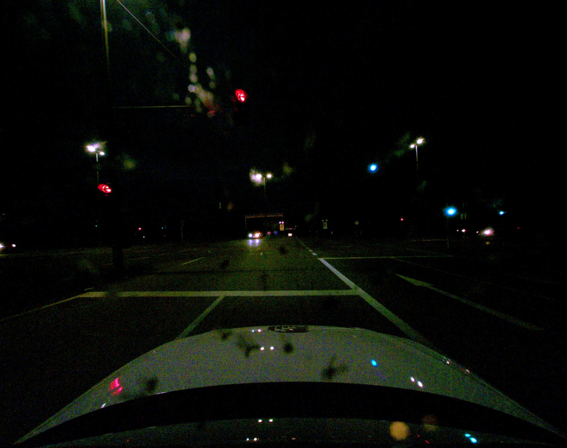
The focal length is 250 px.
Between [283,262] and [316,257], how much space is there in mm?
2835

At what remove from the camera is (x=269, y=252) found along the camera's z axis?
60.1 feet

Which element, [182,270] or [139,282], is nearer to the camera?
[139,282]

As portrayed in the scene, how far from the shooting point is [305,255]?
15556 millimetres

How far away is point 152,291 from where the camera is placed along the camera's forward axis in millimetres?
6462

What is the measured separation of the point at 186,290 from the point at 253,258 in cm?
744

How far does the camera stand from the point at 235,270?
9.99m

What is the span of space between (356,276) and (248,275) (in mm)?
3717

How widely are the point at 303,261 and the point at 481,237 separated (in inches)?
1013

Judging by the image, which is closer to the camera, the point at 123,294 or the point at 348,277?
the point at 123,294

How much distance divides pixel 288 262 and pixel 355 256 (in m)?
4.46

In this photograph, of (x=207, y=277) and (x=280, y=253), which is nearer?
(x=207, y=277)

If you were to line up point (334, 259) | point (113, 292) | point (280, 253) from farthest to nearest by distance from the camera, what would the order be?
point (280, 253) > point (334, 259) > point (113, 292)

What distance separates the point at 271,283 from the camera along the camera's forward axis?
24.3 ft

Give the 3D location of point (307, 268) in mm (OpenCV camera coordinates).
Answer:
(968, 1784, 10041)

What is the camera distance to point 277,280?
7614mm

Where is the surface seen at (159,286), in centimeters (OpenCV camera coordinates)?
(-357, 178, 713)

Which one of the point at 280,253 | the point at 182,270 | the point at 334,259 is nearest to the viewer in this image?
the point at 182,270

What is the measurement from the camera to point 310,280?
748 cm

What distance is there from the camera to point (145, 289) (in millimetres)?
6788

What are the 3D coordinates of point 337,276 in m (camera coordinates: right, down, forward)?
(1.75, 1.70, 8.06)

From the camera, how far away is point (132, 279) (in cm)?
829

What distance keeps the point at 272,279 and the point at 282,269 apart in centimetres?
219
